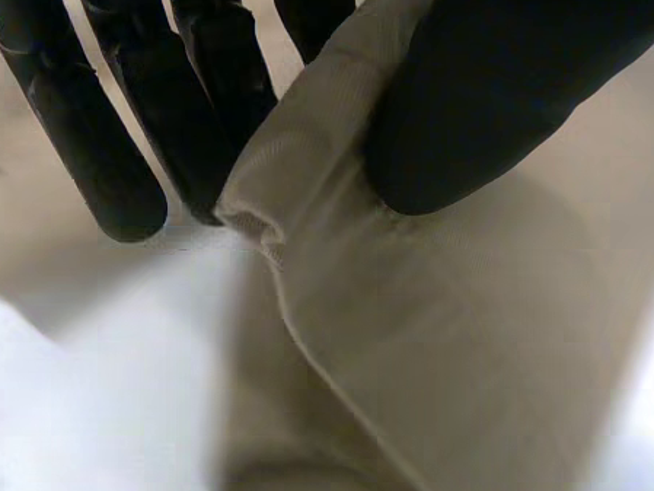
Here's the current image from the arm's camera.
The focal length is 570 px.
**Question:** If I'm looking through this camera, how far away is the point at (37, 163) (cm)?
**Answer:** The range from the camera to the point at (37, 163) is 33.0 cm.

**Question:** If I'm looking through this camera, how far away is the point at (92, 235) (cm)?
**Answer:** The range from the camera to the point at (92, 235) is 28.7 cm.

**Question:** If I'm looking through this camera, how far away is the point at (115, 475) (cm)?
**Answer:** The range from the camera to the point at (115, 475) is 22.6 cm.

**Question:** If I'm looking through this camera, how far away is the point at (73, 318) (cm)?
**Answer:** The range from the camera to the point at (73, 318) is 26.7 cm.

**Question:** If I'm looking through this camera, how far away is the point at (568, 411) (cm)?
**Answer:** The range from the camera to the point at (568, 411) is 19.1 cm.

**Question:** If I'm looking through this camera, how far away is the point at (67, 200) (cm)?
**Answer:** The range from the camera to the point at (67, 200) is 30.6 cm.

